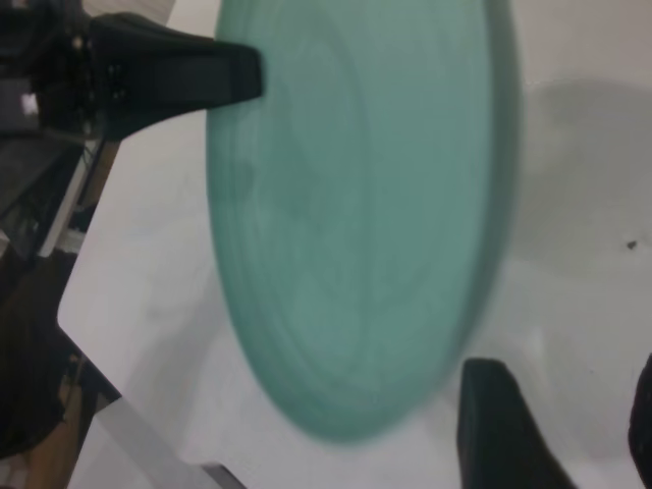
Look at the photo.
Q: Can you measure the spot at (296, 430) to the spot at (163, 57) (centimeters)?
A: About 28.6 centimeters apart.
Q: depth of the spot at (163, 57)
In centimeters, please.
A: 27.8 centimeters from the camera.
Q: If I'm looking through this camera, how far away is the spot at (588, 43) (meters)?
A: About 0.374 meters.
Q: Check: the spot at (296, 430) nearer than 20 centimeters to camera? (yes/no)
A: no
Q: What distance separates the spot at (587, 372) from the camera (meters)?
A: Maybe 0.315 meters.
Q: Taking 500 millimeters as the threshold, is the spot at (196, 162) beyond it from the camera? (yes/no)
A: yes
